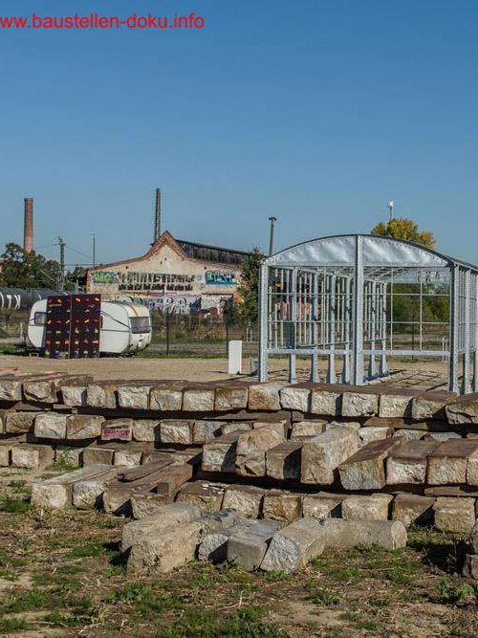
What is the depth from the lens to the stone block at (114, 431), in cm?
1069.5
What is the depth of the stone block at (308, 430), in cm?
985.9
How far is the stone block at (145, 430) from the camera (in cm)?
1057.0
